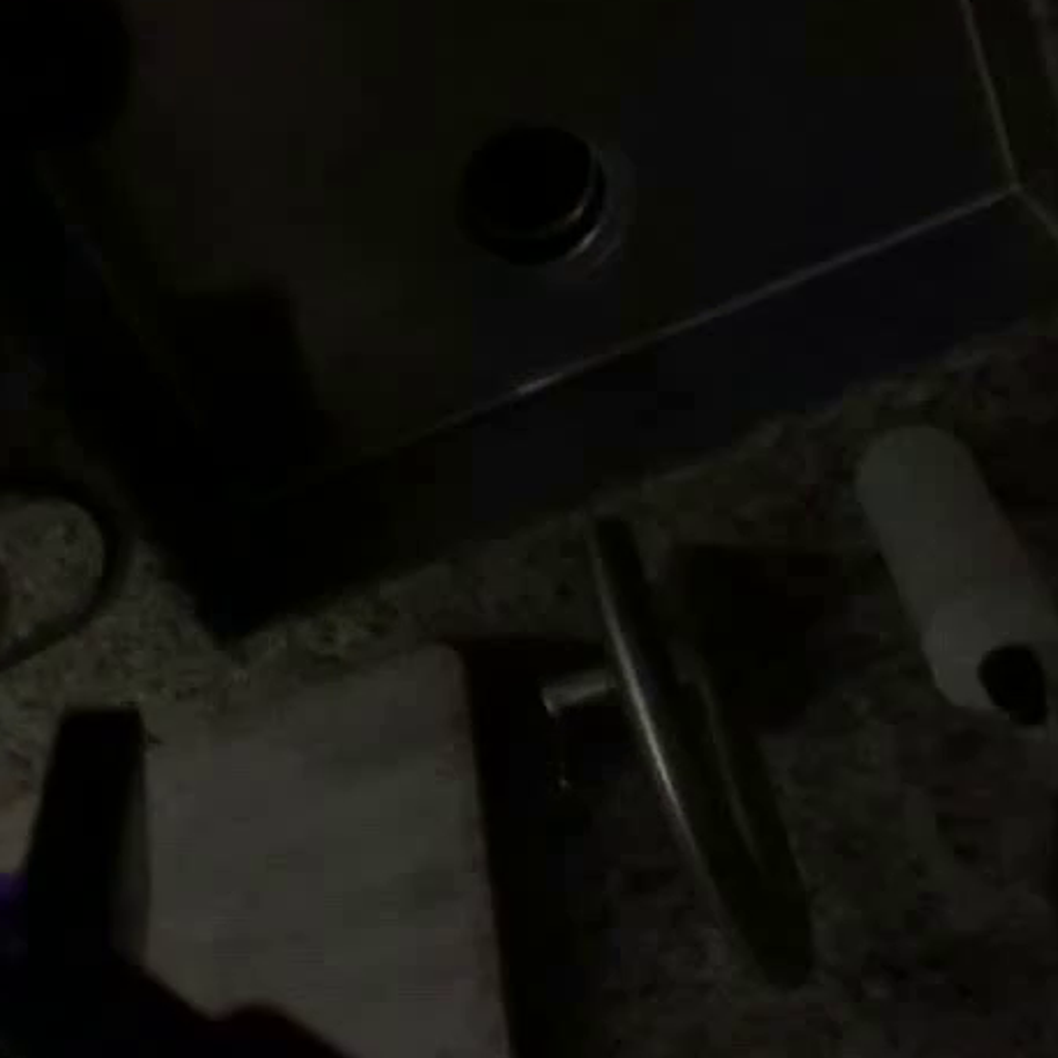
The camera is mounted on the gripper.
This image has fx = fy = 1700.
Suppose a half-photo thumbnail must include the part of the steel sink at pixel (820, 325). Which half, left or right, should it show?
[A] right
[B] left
A
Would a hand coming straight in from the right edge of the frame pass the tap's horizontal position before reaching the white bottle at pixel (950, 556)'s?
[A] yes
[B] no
B
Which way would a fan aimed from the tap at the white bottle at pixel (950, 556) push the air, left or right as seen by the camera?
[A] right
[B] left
A
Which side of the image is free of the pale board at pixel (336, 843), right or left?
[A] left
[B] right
B
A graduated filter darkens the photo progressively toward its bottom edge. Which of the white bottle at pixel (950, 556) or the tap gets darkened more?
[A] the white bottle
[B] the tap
B
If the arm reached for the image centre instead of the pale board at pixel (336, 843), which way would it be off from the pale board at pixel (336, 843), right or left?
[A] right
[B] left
A
